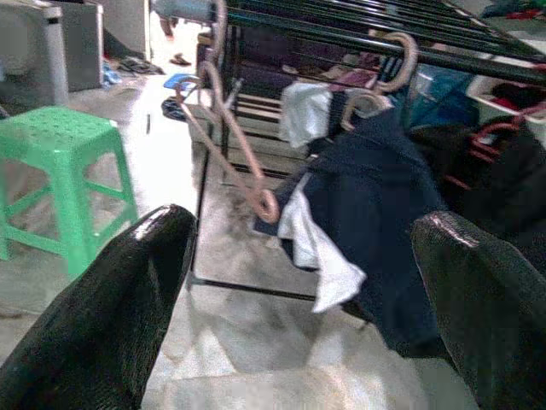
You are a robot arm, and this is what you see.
(1) How far back from the lens is the spot at pixel <131, 235>, in mm? Just the number.
Solution: 75
(2) 590 mm — is the spot at pixel <204, 315> closer than that to the camera?
Solution: no
(3) what is distance of the spot at pixel <78, 248> to the camera
(Unit: mm) Just the number.
Solution: 924
